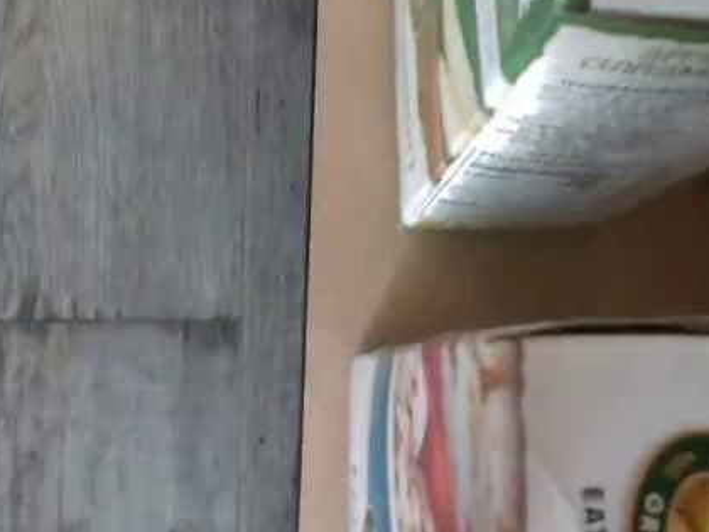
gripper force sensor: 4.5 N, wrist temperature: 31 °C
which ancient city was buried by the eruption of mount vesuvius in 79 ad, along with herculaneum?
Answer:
pompeii
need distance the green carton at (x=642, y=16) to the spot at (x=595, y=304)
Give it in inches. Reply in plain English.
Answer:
Taking depth into account, the green carton at (x=642, y=16) and the spot at (x=595, y=304) are 8.1 inches apart.
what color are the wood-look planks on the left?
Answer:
weathered grey
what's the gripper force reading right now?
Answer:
4.5 N
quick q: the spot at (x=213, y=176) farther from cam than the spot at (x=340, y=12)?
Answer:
Yes.
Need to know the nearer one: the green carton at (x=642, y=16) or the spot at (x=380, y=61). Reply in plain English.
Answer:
Checking the green carton at (x=642, y=16) against the spot at (x=380, y=61), the one with less depth is the green carton at (x=642, y=16).
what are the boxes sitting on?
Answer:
they're on a plain brown surface that looks like cardboard.
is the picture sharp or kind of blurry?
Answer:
kind of blurry
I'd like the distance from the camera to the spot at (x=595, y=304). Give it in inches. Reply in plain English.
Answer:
In camera coordinates, the spot at (x=595, y=304) has a depth of 12.9 inches.
